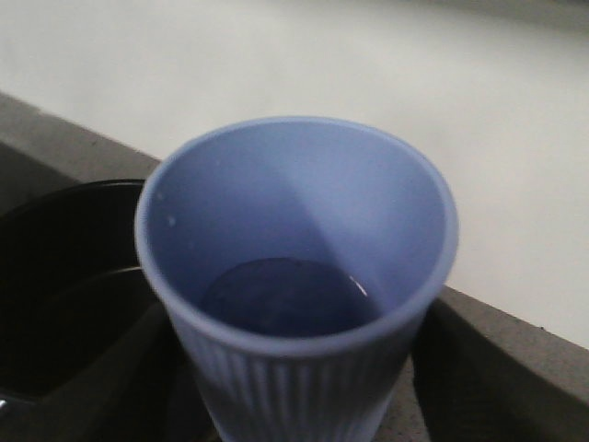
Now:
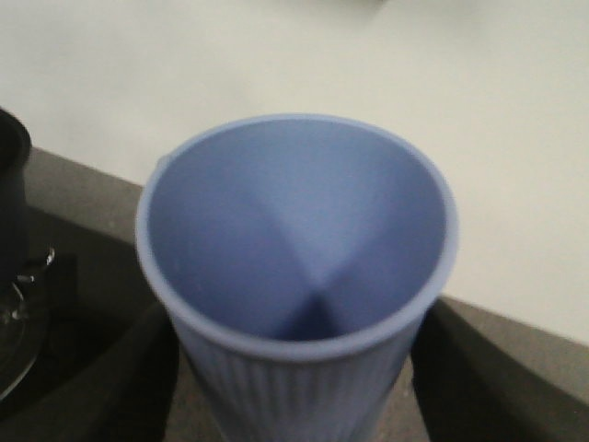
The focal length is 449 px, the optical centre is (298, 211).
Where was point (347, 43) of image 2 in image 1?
[563, 85]
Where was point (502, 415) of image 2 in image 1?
on the gripper
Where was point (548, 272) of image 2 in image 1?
out of view
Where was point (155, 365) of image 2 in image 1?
on the gripper
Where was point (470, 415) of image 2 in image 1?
on the gripper
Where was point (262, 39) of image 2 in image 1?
[455, 83]
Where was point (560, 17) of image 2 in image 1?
out of view
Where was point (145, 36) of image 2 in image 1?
[327, 84]
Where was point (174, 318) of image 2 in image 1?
on the gripper
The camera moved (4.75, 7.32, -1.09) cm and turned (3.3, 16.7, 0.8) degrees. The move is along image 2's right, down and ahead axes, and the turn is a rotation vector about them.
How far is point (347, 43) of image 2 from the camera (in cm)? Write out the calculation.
Same point in image 1: (563, 85)
Lens distortion: small
Without the rotation = (563, 85) rotated by (-3.3, -16.7, -0.8) degrees = (405, 123)
Parallax in y = 123 - 43 = 80 px
Pixels from centre = 123 - 211 = -88 px
Depth = (focal length * move down - pixels from centre * move ahead) / parallax = (449 * 7.32 - (-88) * (-1.09)) / 80 = (3286.68 - 95.92) / 80 = 3190.76 / 80 = 39.9 cm
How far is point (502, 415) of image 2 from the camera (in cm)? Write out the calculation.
Same point in image 1: it moves with the camera, so can't triangulate
Depth by eye: about 6.9 cm
